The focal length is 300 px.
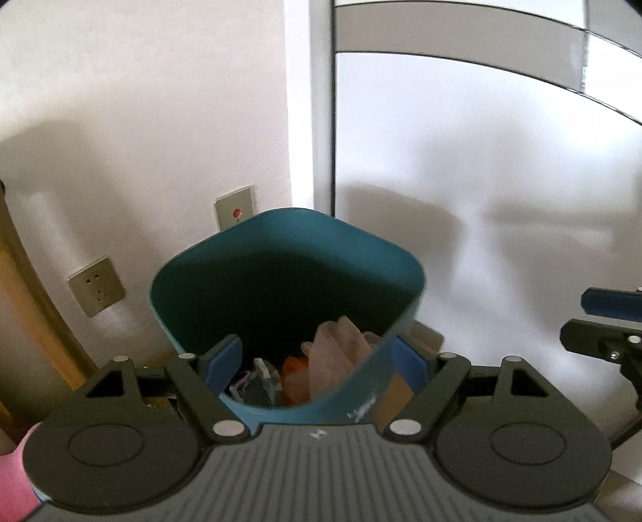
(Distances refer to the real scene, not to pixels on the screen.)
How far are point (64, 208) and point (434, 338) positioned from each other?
2.265ft

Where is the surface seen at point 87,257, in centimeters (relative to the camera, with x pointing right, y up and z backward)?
(-33.4, 0.6, -33.6)

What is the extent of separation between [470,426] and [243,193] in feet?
1.677

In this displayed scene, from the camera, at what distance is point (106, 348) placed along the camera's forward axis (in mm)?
410

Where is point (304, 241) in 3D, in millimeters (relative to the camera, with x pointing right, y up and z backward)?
(-20, 24, -367)

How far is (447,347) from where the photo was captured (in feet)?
1.869

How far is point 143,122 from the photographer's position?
0.320 m

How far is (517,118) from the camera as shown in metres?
0.299

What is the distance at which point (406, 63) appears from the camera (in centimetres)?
35.8

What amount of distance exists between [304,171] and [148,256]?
1.032 feet

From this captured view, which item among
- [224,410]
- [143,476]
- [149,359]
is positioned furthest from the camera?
[149,359]

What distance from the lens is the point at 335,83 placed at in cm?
45.9

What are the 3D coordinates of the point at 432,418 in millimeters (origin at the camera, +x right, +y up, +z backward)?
(27, -38, -61)

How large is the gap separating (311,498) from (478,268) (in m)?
0.492

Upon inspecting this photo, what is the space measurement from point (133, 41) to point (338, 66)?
12.90 inches

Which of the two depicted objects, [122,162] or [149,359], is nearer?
[122,162]

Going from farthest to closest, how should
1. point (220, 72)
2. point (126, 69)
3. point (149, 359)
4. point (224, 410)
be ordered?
point (149, 359) → point (220, 72) → point (126, 69) → point (224, 410)

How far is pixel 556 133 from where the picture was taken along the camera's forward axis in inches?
10.66

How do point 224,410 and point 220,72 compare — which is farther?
point 220,72

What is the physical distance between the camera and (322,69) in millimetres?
439

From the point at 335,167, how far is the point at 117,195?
392mm

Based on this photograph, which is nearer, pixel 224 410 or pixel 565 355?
pixel 224 410

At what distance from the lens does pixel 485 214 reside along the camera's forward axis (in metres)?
0.405
